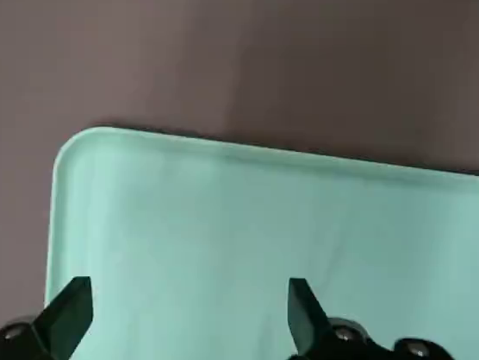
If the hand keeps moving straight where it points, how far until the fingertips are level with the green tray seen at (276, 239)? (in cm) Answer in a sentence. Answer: The fingertips would draw even with the green tray seen at (276, 239) after a forward move of 7.7 centimetres.
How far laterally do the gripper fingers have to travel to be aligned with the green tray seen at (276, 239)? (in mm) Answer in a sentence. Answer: The side offset from the fingertips to the green tray seen at (276, 239) works out to 53 millimetres to the right.
